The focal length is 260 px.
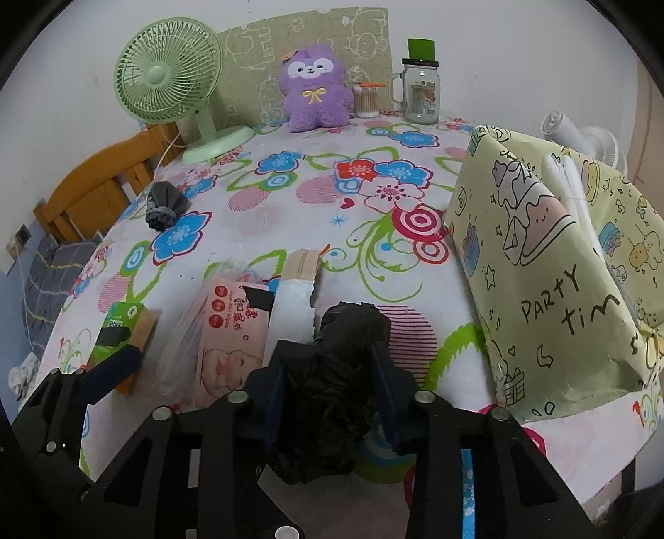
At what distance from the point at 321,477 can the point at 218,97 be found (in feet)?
2.329

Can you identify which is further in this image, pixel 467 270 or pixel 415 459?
pixel 467 270

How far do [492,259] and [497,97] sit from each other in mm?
672

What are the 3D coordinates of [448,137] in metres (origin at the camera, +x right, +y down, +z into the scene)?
(0.206, -0.255, 0.355)

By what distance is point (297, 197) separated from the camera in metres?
0.261

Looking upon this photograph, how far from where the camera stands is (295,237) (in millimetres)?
218

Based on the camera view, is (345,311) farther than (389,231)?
No

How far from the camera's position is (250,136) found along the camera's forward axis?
1.484ft

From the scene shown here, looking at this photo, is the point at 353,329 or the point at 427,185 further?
the point at 427,185

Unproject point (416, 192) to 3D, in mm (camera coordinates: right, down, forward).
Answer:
(90, -95, 243)

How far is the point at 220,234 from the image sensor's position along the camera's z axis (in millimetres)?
239

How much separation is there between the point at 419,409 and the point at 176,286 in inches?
8.42

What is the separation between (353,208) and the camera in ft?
0.769

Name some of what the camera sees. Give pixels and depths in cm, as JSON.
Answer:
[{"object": "pink wipes pack", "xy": [233, 336], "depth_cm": 13.7}, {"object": "crumpled black plastic bag", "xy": [336, 373], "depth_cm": 10.6}, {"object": "floral tablecloth", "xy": [299, 207], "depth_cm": 24.7}]

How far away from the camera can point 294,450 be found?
93 mm

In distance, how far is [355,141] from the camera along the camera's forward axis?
35.9 cm

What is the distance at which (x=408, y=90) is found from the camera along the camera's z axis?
363 millimetres

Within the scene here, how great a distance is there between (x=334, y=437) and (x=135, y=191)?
2.836ft
